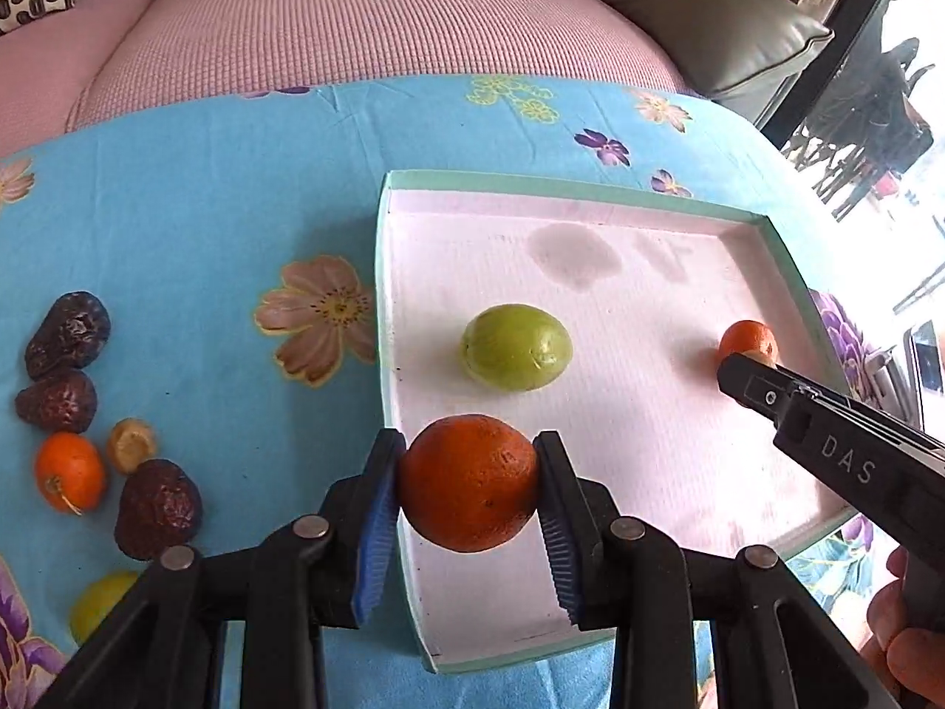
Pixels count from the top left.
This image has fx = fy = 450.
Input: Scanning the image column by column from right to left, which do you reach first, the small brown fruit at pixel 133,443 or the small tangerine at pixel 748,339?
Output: the small tangerine
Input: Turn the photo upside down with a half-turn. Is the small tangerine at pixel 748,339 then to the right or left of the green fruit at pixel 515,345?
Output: left
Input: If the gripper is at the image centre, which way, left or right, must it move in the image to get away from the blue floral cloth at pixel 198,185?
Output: right
